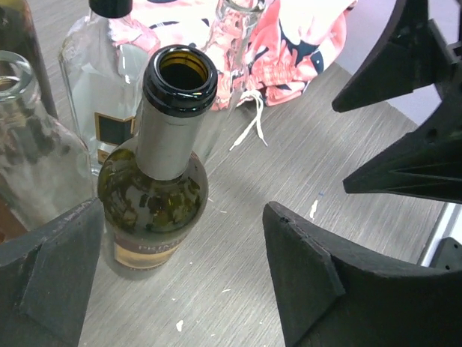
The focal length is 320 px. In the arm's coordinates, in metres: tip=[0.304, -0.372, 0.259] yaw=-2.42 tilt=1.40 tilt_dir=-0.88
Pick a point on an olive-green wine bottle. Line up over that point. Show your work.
Olive-green wine bottle: at (151, 177)
Where the gripper would land: (161, 256)
Gap right in the image ≈ -0.014 m
Gap up in the image ≈ 0.025 m
Image right, in the arm's axes = (cos(yaw), sin(yaw)) = (cos(-2.42), sin(-2.42)) = (-0.751, -0.661)
Image up, in the arm's axes = (-sin(yaw), cos(yaw)) = (0.661, -0.751)
Move = gap right * image right + gap up * image up = -0.014 * (-0.751, -0.661) + 0.025 * (0.661, -0.751) = (0.027, -0.010) m
New position = tip + move = (0.304, -0.372) + (0.027, -0.010) = (0.331, -0.382) m
Distance to move = sqrt(0.027^2 + (-0.010)^2) = 0.029 m
Lined up before the move (within 0.02 m)? 0.029 >= 0.02, so no
